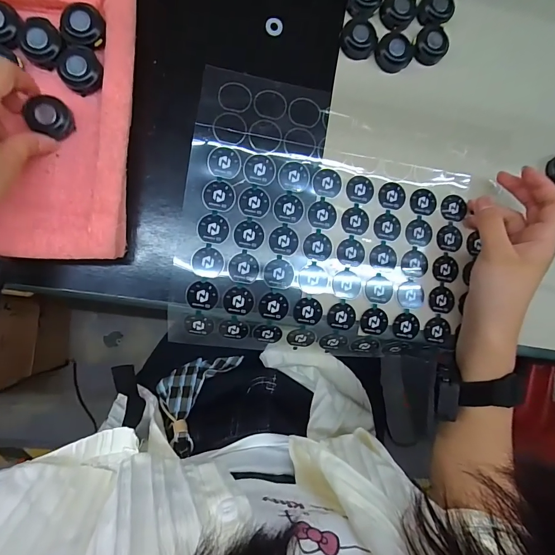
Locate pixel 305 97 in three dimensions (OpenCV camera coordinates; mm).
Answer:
(23, -151, 297)

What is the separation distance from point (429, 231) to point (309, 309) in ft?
0.41

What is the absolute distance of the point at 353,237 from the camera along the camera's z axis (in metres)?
0.30

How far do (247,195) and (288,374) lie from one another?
225 millimetres

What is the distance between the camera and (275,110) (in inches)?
11.48

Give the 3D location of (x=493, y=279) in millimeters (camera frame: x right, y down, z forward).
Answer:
(161, 1, 263)

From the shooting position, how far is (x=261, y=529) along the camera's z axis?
0.18 meters

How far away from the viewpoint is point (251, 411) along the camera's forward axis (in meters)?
0.35

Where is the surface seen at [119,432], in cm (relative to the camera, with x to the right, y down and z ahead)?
(-13.2, 13.0, 29.6)

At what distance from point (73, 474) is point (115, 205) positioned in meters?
0.20

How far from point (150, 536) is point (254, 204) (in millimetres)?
228

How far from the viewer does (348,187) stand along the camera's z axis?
0.990 ft

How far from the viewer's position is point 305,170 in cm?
29.7

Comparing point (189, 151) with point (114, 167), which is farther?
point (189, 151)

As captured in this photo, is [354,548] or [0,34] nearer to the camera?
[354,548]

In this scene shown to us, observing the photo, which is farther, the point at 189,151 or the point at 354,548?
the point at 189,151

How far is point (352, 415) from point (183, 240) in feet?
0.81

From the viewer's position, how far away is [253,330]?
0.30 meters

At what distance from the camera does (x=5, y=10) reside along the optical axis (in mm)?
247

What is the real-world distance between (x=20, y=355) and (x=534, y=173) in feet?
2.83

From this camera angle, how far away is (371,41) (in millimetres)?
297
